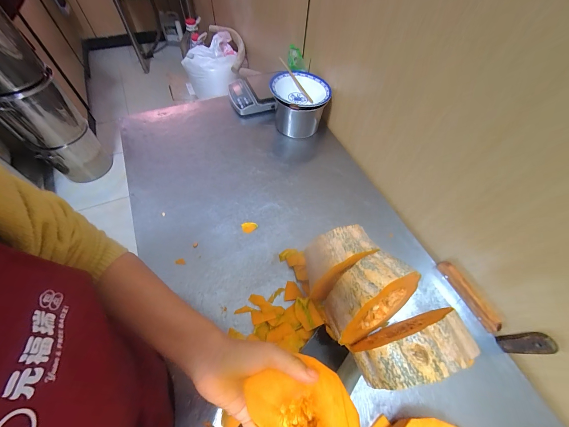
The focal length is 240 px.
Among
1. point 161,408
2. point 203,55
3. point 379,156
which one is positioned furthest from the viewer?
point 203,55

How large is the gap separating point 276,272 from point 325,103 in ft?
1.52

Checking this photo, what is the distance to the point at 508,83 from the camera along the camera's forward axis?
1.116ft

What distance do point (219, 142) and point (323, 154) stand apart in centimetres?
30.1

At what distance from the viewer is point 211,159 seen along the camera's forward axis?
0.67 meters

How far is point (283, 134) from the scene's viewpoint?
731mm

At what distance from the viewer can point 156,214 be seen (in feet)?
1.88

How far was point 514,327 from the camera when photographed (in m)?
0.44

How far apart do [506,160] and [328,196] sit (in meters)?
0.34

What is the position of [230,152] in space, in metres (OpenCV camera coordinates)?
(-0.153, -0.173, 0.679)

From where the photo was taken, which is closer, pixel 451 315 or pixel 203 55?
pixel 451 315

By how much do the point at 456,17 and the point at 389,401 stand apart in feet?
2.04

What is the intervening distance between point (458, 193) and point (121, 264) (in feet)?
1.89

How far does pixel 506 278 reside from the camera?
17.08 inches

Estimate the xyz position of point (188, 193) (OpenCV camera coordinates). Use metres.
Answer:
(-0.243, -0.050, 0.607)

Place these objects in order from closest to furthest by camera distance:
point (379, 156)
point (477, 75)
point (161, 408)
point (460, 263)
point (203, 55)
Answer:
point (161, 408)
point (477, 75)
point (460, 263)
point (379, 156)
point (203, 55)

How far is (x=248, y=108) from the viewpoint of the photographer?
0.74m

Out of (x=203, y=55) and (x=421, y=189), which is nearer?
(x=421, y=189)

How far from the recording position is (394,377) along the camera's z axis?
0.30 metres

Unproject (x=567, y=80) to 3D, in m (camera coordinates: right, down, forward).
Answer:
(0.342, -0.160, 0.289)

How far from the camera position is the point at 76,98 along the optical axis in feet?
5.36

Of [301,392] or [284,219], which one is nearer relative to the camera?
[301,392]

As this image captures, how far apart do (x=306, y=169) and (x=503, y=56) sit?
16.41 inches
